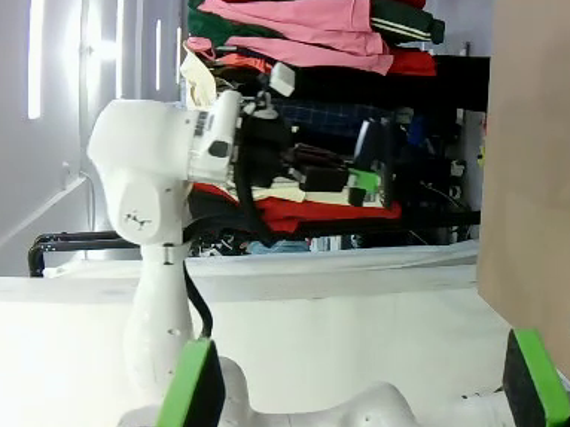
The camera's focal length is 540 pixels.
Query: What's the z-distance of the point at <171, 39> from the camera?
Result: 671 centimetres
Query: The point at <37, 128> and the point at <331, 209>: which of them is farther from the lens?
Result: the point at <37, 128>
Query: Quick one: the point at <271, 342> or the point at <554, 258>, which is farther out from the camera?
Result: the point at <271, 342>
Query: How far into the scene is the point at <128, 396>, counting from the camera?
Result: 189 centimetres
